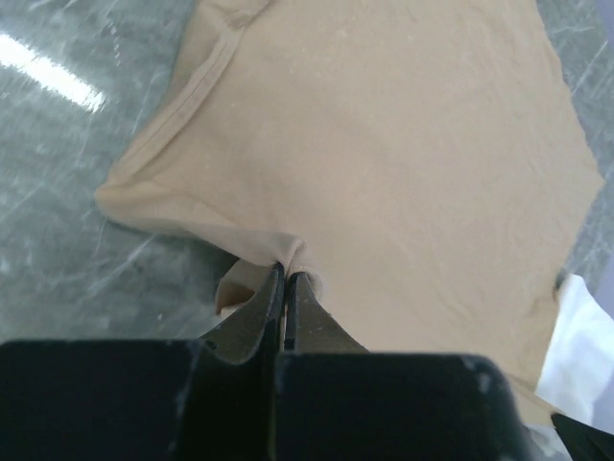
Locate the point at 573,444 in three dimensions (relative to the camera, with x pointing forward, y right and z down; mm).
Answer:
(437, 314, 248)

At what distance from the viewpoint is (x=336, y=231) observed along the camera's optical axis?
0.332 m

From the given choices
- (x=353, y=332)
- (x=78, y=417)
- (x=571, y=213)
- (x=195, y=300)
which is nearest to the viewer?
(x=78, y=417)

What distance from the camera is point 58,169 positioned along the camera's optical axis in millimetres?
213

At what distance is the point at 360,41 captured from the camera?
312mm

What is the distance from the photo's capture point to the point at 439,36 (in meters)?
0.362

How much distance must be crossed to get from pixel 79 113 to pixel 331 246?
21.0 cm

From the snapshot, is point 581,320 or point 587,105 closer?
point 587,105

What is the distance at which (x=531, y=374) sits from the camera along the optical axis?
54.5cm

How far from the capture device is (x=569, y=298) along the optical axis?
0.563m

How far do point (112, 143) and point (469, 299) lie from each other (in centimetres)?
42.7

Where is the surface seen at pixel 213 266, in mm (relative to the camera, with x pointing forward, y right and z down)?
(275, -67, 25)

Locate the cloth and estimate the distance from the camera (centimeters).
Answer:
(384, 154), 34.8 centimeters

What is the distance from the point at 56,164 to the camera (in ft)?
0.696

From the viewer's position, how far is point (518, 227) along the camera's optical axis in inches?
19.88

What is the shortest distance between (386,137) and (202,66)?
17.7cm

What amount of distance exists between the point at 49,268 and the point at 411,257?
0.314m

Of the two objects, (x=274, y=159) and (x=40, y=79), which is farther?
(x=274, y=159)
